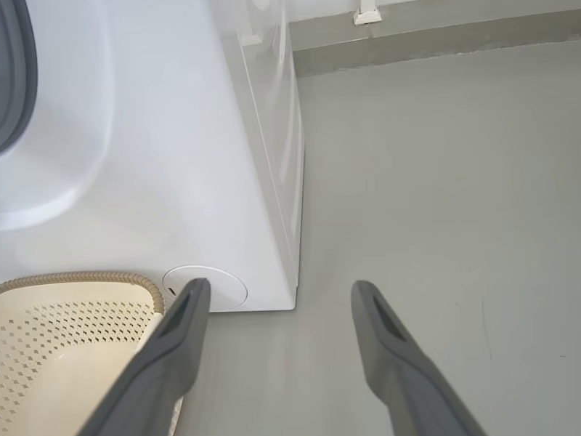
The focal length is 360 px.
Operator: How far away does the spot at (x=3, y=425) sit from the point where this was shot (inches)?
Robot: 15.9
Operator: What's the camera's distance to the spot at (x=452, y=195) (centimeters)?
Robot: 57.8
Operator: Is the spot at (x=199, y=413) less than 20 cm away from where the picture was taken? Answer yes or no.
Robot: no
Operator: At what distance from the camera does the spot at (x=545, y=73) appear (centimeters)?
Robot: 79.5
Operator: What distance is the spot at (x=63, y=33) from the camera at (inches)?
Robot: 9.4
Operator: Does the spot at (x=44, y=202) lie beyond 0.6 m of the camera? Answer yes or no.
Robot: no
